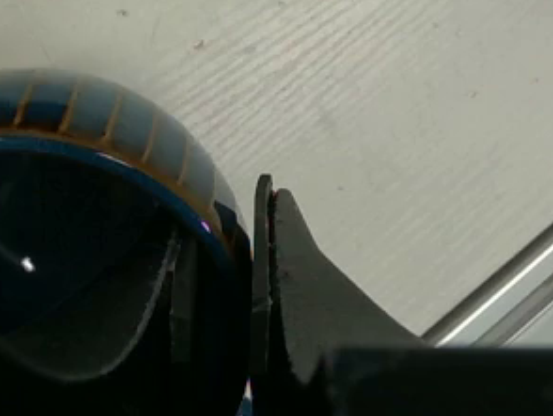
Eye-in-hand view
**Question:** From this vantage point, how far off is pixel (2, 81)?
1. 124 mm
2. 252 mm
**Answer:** 1

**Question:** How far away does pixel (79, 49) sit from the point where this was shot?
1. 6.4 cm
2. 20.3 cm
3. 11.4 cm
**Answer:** 2

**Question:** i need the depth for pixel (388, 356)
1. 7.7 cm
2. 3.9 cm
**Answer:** 2

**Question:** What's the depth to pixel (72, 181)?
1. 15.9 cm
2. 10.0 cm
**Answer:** 1

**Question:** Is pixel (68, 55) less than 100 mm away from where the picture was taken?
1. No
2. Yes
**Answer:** 1

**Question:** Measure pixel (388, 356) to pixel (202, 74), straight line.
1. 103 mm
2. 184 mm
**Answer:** 2

